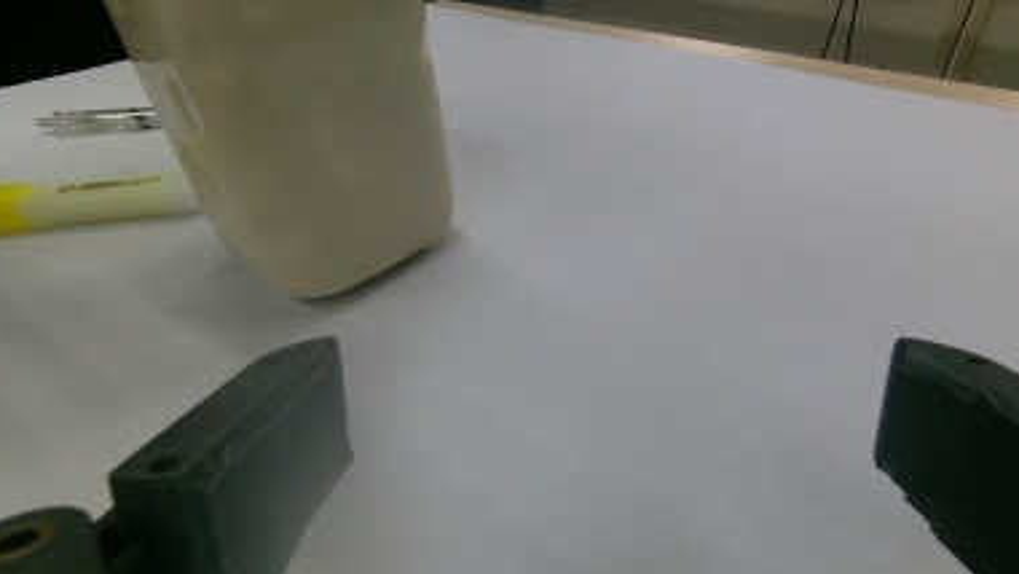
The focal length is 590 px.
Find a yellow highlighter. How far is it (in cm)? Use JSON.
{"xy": [81, 202], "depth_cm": 26.5}
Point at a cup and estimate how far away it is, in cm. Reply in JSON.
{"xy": [312, 132], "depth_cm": 17.9}
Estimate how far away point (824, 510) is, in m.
0.147
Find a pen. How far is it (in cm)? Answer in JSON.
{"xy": [97, 122], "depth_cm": 35.2}
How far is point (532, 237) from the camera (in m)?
0.248
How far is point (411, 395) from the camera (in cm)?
18.3
